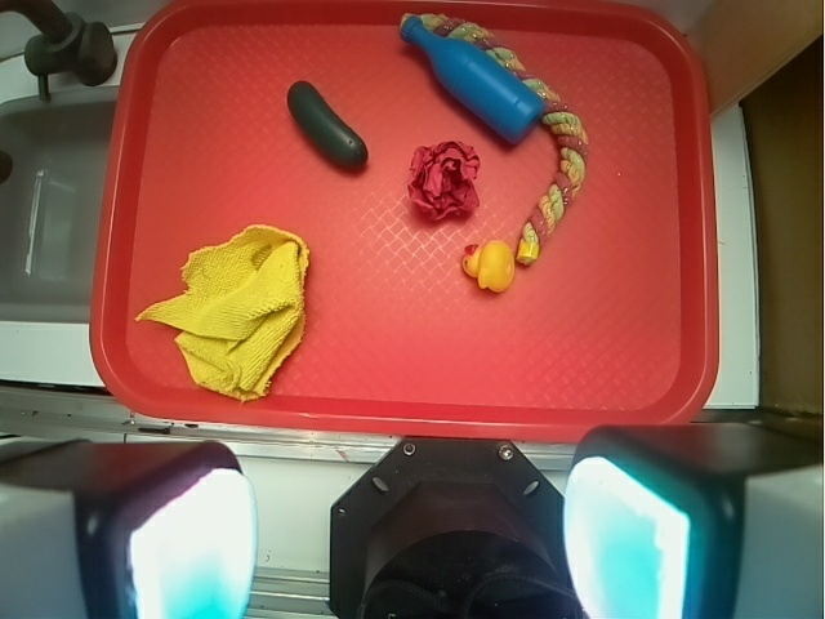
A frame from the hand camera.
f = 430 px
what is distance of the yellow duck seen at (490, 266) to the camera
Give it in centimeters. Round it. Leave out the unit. 26
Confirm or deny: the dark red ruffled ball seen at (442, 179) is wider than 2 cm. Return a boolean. True
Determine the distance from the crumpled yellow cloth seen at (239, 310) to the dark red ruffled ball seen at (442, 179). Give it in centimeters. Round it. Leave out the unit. 14
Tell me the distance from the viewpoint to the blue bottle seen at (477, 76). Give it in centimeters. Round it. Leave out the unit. 26
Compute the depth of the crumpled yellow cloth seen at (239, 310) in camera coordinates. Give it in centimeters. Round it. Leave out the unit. 26
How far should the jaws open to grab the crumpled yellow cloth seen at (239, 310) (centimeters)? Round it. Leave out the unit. 11
